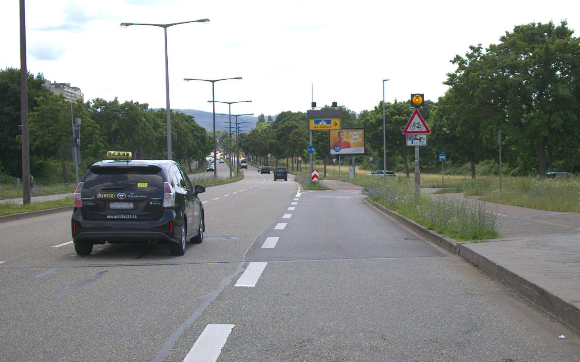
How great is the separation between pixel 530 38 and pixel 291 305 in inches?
2761

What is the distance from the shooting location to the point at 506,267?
1365 cm

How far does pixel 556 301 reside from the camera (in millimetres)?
10629

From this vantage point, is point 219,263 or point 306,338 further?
point 219,263

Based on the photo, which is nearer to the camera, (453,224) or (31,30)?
(453,224)

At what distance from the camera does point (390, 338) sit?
900 cm

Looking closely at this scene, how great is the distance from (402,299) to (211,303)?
84.5 inches

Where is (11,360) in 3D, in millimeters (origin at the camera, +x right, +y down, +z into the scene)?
(-2078, 1367, 7773)

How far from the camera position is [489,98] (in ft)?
245

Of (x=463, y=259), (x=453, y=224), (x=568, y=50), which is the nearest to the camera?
(x=463, y=259)

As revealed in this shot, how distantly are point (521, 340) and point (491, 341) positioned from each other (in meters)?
0.30

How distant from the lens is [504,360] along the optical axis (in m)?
8.04

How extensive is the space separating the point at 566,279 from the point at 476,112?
6512cm

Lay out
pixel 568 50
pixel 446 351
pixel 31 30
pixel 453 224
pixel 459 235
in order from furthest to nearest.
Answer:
pixel 568 50
pixel 31 30
pixel 453 224
pixel 459 235
pixel 446 351

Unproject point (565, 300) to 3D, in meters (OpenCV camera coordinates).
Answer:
(2.78, 1.23, 10.36)

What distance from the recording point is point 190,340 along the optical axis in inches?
344

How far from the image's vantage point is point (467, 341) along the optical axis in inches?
353

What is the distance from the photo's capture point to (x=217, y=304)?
11.0m

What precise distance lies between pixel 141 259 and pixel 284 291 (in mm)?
4266

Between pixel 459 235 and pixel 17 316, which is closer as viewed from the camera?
pixel 17 316

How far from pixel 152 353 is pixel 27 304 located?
2911 mm

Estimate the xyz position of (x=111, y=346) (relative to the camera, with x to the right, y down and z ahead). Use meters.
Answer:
(-1.44, 1.37, 8.41)

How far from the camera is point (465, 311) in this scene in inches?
422
